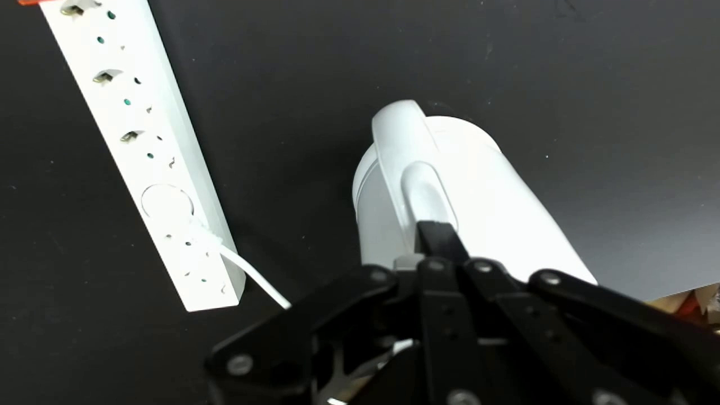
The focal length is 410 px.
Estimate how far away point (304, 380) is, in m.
0.086
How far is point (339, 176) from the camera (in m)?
0.356
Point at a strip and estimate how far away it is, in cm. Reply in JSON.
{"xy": [152, 168], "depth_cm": 30.9}
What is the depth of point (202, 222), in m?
0.327
